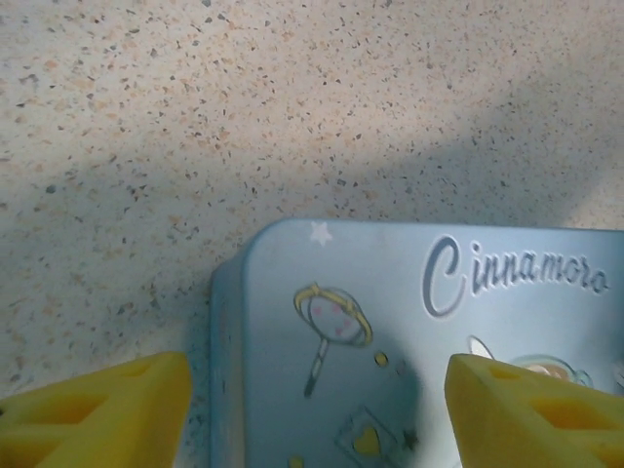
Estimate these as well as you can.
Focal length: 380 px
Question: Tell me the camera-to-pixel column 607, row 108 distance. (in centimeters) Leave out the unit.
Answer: 29.2

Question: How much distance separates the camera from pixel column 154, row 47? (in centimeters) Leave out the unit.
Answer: 16.4

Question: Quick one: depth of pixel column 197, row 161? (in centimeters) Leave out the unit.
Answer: 16.3

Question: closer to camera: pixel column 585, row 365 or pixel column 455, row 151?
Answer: pixel column 585, row 365

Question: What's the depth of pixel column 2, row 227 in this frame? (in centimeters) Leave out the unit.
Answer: 13.2

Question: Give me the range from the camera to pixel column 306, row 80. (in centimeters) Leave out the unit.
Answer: 19.1

